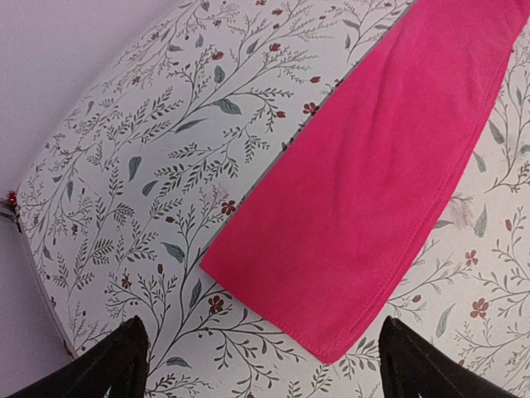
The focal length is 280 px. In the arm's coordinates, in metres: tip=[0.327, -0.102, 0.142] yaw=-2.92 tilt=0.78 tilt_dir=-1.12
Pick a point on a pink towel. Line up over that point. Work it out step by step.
Pink towel: pixel (319, 246)
Spot straight below the gripper: (300, 306)
Gap right in the picture ≈ 0.017 m
Gap up in the picture ≈ 0.049 m
Picture right, in the arm's axes = (cos(yaw), sin(yaw)) = (cos(-2.92), sin(-2.92)) = (-0.976, -0.220)
Picture up, in the arm's axes = (-sin(yaw), cos(yaw)) = (0.220, -0.976)
Move = gap right × picture right + gap up × picture up = 0.017 × (-0.976, -0.220) + 0.049 × (0.220, -0.976) = (-0.006, -0.052) m
Target = tip + move = (0.327, -0.102) + (-0.006, -0.052) = (0.321, -0.154) m
Length of the move = √((-0.006)² + (-0.052)²) = 0.052 m
Lined up before moving (within 0.02 m)? 0.052 ≥ 0.02, so no
